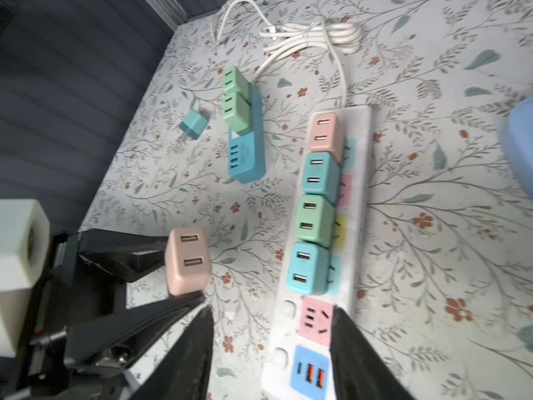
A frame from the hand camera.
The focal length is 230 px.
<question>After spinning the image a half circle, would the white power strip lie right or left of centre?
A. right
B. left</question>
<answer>B</answer>
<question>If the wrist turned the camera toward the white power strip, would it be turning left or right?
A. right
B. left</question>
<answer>A</answer>
